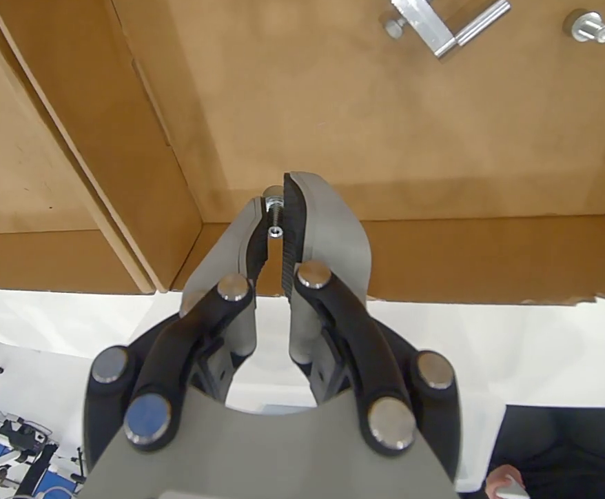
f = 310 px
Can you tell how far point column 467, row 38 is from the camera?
about 12.9 cm
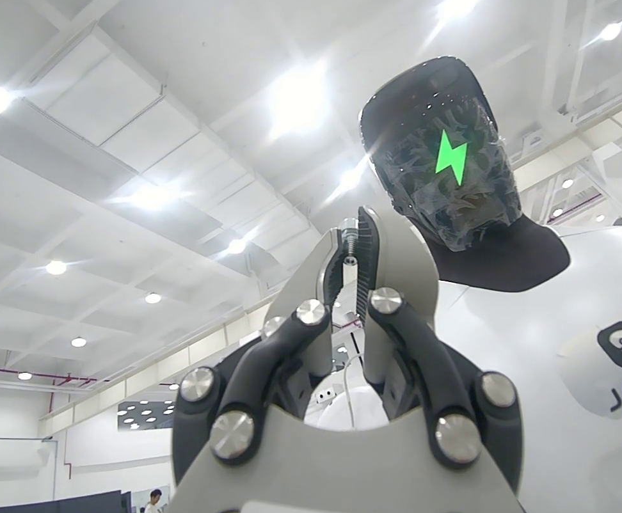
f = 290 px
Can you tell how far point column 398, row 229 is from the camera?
about 10.2 cm
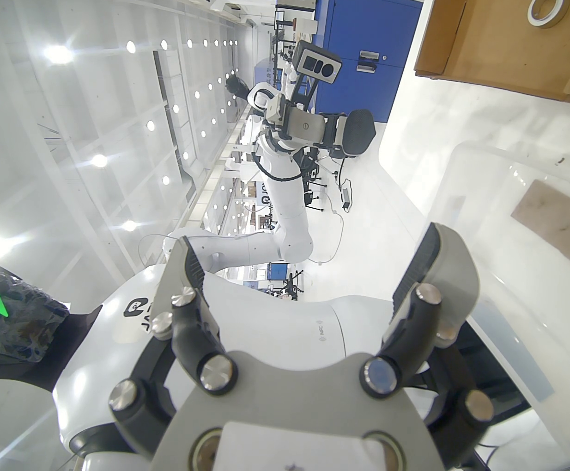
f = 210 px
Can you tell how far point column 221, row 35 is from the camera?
about 502.9 cm
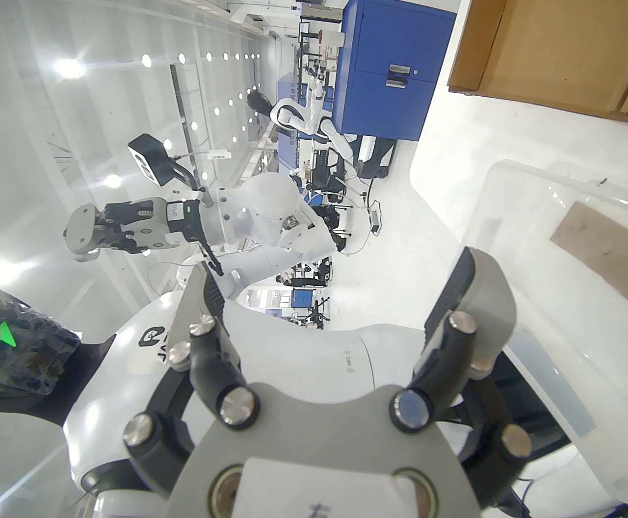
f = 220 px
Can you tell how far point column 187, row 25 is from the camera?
about 398.3 cm
